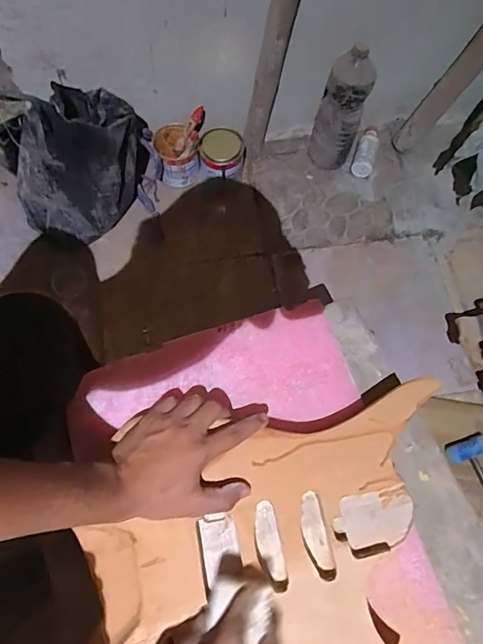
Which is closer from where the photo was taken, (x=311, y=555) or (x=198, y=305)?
(x=311, y=555)

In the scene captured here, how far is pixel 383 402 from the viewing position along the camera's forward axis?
49.8cm

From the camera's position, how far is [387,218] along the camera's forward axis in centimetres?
112.1

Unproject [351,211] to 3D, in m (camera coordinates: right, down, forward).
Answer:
(0.272, -0.272, 1.125)

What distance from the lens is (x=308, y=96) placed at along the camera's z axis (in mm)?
1118

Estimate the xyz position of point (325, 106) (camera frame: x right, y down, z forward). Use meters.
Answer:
(0.192, -0.491, 1.040)

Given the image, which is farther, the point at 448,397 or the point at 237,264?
the point at 237,264

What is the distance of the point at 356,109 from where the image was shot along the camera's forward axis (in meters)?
1.011

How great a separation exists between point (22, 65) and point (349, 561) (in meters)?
1.017

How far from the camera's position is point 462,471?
919mm

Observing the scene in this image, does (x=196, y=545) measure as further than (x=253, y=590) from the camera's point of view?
Yes

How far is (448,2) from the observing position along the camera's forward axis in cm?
96.6

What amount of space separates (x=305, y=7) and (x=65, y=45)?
0.483 m

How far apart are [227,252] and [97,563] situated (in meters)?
0.757

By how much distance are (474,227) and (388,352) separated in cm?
39.4

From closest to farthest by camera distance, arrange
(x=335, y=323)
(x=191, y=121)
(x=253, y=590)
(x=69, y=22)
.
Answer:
(x=253, y=590) < (x=335, y=323) < (x=69, y=22) < (x=191, y=121)

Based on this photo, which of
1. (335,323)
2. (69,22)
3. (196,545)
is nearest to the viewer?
(196,545)

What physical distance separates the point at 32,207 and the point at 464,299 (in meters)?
0.986

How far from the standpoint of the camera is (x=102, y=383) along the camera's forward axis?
0.545 m

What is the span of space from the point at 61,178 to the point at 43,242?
209 mm

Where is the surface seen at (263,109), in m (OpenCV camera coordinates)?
(0.049, -0.471, 1.009)

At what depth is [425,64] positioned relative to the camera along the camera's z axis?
3.539ft

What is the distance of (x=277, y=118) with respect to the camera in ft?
3.799
